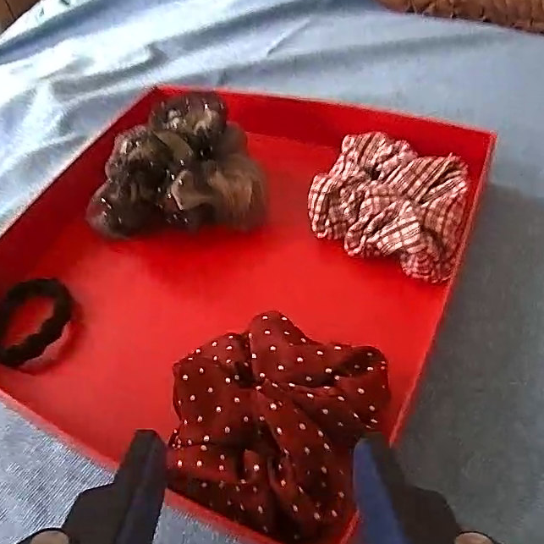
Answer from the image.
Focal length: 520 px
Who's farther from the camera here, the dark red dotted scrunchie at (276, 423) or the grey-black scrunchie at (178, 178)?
The grey-black scrunchie.

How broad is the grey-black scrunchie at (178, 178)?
8.2cm.

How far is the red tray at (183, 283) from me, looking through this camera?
26.6cm.

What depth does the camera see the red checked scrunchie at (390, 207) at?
23.2cm.

